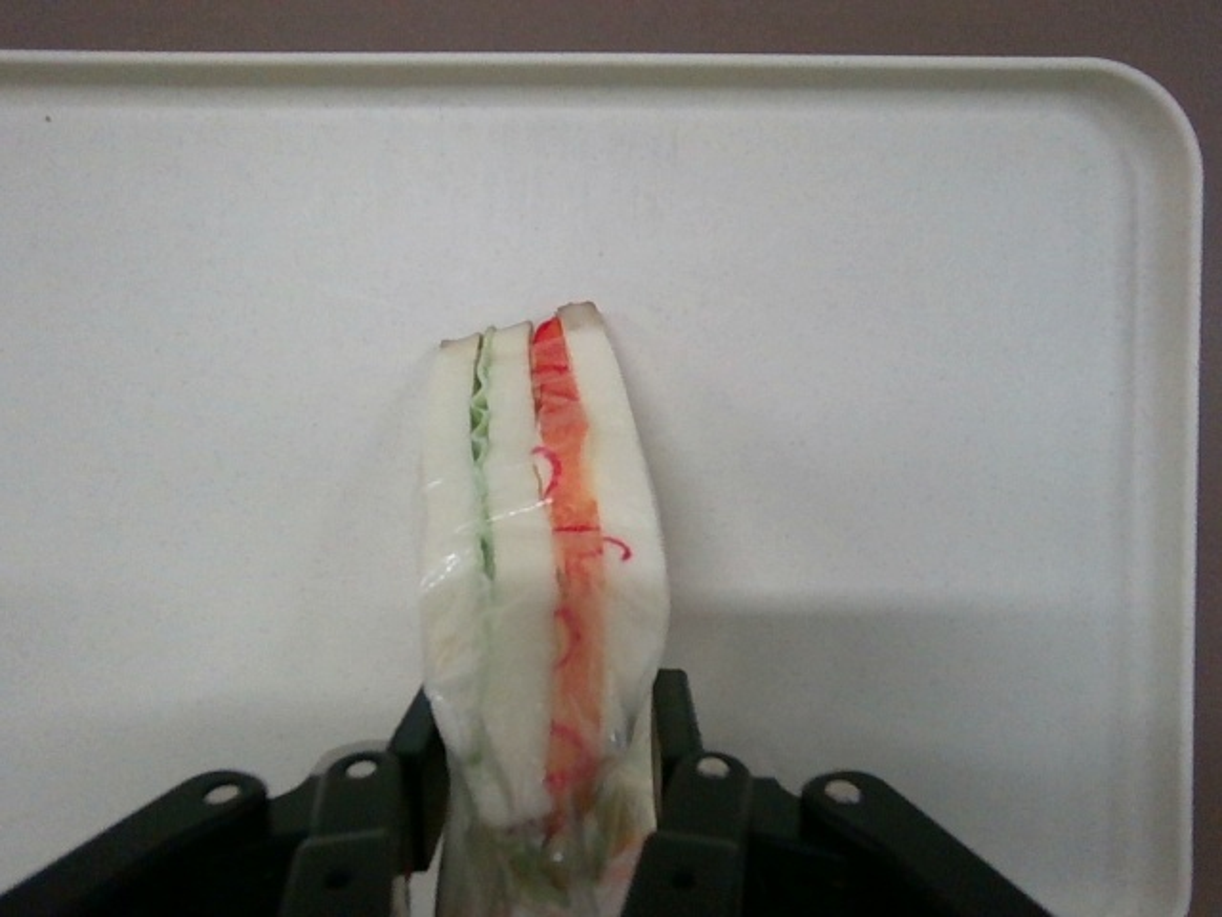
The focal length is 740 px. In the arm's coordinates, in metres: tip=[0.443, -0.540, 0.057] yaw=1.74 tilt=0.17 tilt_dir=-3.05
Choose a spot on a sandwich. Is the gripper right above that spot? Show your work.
Sandwich: pixel (545, 554)
Spot straight below the gripper: (561, 705)
Offset right in the image ≈ -0.001 m
Offset up in the image ≈ 0.037 m
Image right, in the arm's axes = (cos(yaw), sin(yaw)) = (cos(1.74), sin(1.74)) = (-0.168, 0.986)
Image up, in the arm's axes = (-sin(yaw), cos(yaw)) = (-0.986, -0.168)
Move = offset right · image right + offset up · image up = -0.001 · (-0.168, 0.986) + 0.037 · (-0.986, -0.168) = (-0.036, -0.007) m
Goal = tip + move = (0.443, -0.540) + (-0.036, -0.007) = (0.407, -0.547) m
Distance to move = √((-0.036)² + (-0.007)²) = 0.037 m
Lined up (within 0.02 m)? 0.037 ≥ 0.02, so no
